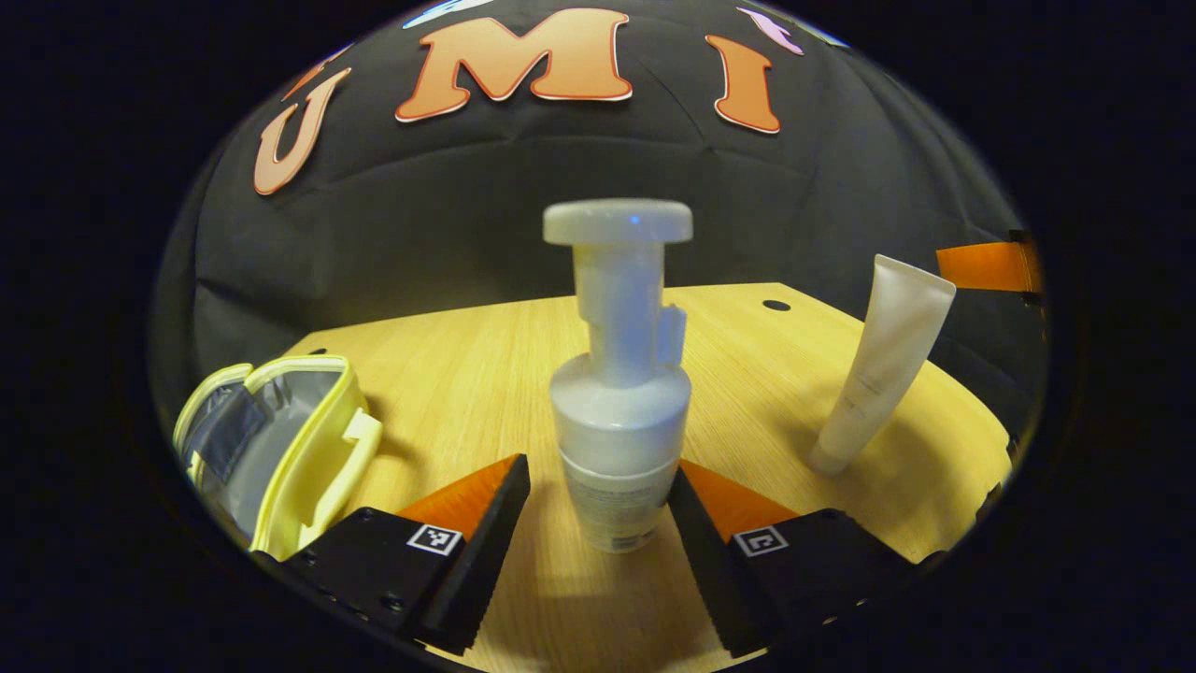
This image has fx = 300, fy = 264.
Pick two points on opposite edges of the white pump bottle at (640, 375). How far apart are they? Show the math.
Real span ~ 4.3 cm
Edges: (553, 375), (688, 375)
Span in pixels = 688 - 553 = 135 px
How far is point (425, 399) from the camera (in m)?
0.280
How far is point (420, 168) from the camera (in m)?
0.345
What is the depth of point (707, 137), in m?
0.402
